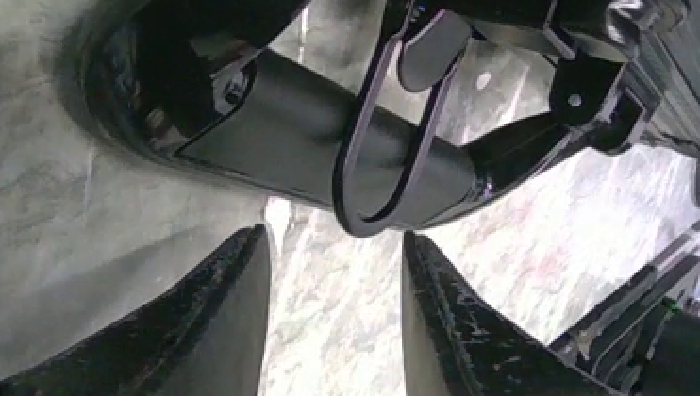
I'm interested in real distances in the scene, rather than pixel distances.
Measured point to point, the point at (63, 63) and the point at (134, 108) are 0.017 m apart.
The point at (319, 102) and the point at (519, 244) differ in depth, and the closer of them is the point at (319, 102).
Of the point at (295, 51) and the point at (134, 108), the one with the larger depth is the point at (295, 51).
Looking through the camera, the point at (8, 70) is about 0.122 m away.
